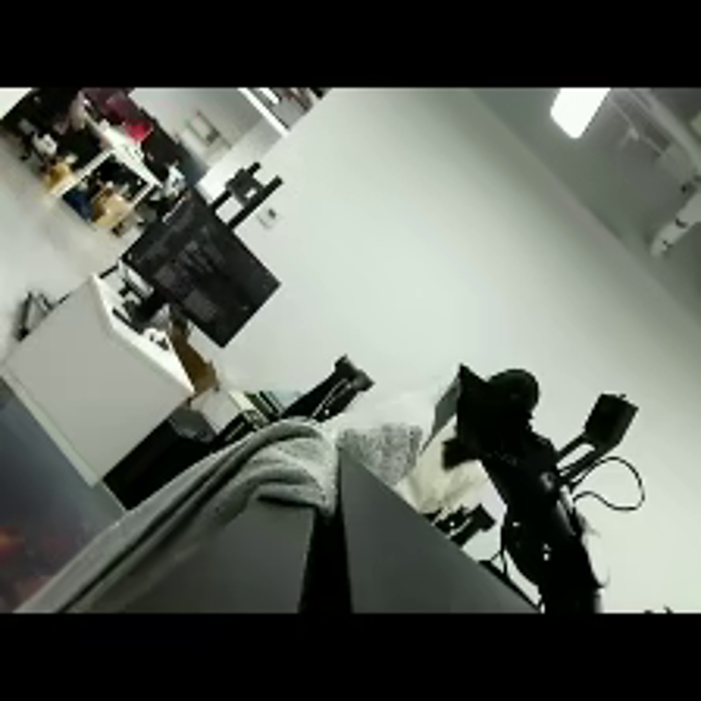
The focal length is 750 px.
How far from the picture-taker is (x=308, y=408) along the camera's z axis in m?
2.589

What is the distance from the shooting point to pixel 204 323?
2.912m

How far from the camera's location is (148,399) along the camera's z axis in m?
2.702

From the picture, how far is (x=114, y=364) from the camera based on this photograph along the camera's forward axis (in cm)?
269.5
